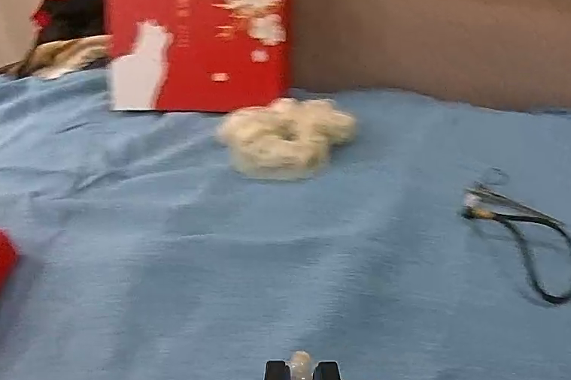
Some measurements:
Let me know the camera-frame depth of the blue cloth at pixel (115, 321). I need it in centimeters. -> 31.3
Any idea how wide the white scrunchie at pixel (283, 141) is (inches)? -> 4.8
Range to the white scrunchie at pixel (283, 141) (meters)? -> 0.408
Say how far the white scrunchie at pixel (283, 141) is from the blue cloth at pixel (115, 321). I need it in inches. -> 8.4
